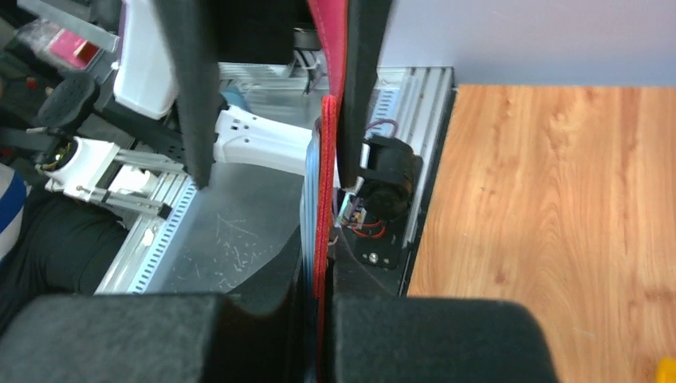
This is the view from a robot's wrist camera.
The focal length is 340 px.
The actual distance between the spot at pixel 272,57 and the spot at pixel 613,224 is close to forty-nine centimetres.
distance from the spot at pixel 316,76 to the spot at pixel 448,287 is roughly fifty-three centimetres
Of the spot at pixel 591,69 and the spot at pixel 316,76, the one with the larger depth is the spot at pixel 316,76.
